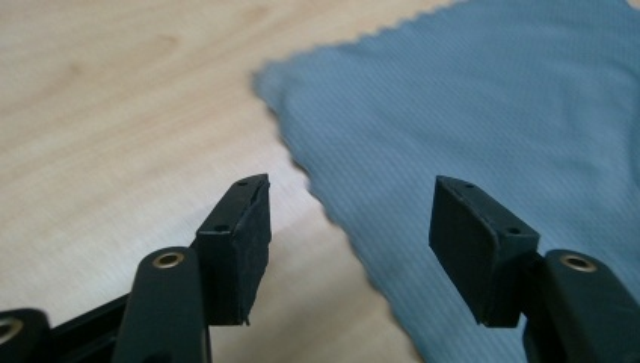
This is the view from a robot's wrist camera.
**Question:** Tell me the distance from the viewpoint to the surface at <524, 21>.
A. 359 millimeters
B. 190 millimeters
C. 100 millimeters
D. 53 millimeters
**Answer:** B

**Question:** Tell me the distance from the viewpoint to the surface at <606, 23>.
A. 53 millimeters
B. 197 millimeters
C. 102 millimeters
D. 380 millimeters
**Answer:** B

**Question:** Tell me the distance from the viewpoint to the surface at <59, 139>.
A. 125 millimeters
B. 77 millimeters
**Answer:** A

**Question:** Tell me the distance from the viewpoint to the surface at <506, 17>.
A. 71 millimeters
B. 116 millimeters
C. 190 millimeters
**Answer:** C

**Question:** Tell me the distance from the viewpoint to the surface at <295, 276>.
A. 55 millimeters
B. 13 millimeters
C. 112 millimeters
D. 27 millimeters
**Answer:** C

